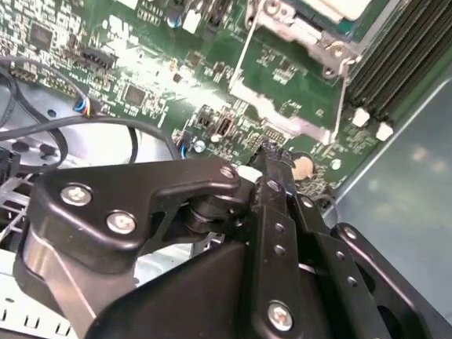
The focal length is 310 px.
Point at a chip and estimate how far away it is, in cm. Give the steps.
Pixel: (41, 35)
Edge pixels: (37, 48), (43, 26)
Size in pixels = √((43 − 37)² + (48 − 26)²) = 23 px
Physical size ≈ 1.3 cm
Distance = focal length × physical size ÷ size in pixels = 310 × 1.3 ÷ 23 = 17.5 cm
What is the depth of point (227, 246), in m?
0.08
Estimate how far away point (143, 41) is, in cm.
18.1
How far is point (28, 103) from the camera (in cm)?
19.7
